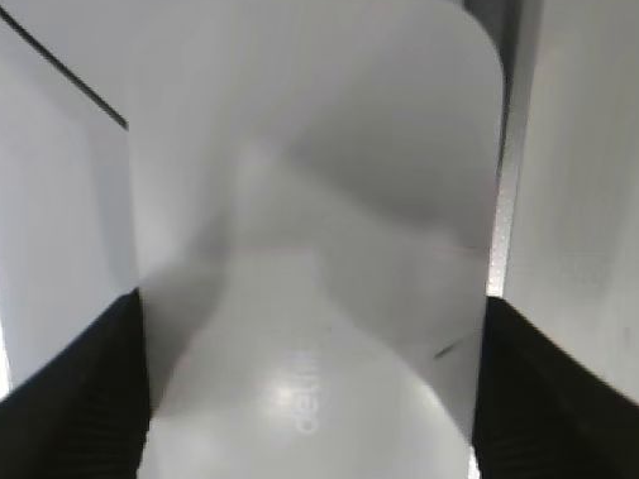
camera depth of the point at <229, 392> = 12 centimetres
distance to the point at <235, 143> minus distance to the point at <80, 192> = -7 centimetres
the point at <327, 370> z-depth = 11 centimetres
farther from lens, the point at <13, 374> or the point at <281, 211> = the point at <13, 374>
